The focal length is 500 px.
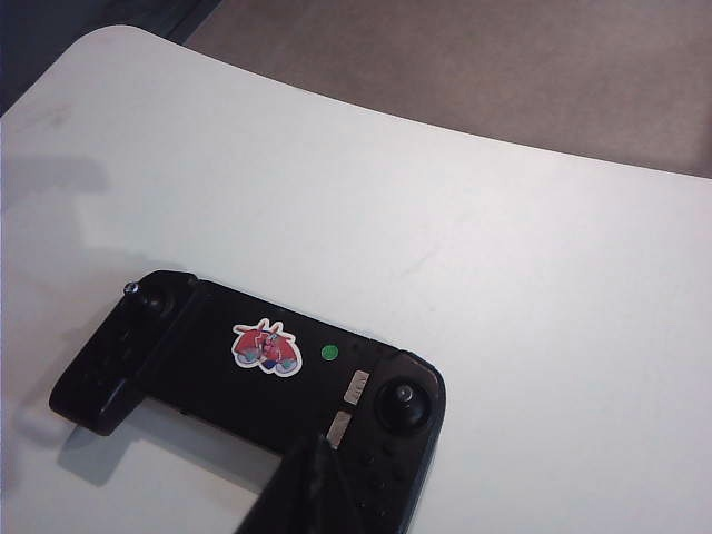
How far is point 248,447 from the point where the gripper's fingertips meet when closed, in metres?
0.230

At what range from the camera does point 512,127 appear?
1.343 metres

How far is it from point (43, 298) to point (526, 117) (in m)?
1.257

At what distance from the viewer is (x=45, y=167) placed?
43.7cm

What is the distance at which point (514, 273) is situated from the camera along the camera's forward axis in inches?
13.13

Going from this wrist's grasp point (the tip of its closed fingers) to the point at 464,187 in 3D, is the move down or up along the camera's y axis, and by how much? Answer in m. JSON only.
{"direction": "up", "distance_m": 0.094}

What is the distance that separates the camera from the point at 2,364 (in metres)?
0.354

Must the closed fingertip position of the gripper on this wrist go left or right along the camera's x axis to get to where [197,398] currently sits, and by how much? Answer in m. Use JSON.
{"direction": "left", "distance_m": 0.086}

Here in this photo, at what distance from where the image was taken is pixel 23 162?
44.3 centimetres

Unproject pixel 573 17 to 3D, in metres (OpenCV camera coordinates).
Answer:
(0.620, -0.729, 1.493)

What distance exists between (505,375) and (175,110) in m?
0.353

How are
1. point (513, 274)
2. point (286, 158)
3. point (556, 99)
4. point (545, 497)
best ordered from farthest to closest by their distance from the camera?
point (556, 99) → point (286, 158) → point (513, 274) → point (545, 497)

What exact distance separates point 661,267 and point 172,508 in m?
0.331

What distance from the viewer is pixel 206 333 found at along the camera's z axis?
0.313 meters

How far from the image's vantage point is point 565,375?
11.78 inches

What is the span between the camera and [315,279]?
0.351 meters

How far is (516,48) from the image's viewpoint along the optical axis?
146.8cm

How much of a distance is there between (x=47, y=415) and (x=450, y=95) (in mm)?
1315

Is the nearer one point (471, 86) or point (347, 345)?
point (347, 345)

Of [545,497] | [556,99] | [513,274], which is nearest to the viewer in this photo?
[545,497]

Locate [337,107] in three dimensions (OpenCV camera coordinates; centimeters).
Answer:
(-2.1, -13.2, 42.3)

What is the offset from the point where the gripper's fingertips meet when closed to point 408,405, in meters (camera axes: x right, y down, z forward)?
(0.033, 0.036, 0.169)

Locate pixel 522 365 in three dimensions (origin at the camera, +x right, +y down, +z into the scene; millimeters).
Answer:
(96, 60, 305)

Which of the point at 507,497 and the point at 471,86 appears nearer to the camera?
the point at 507,497

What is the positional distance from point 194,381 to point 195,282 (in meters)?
0.065

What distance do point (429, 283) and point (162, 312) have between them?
17.1cm

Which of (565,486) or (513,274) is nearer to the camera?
(565,486)
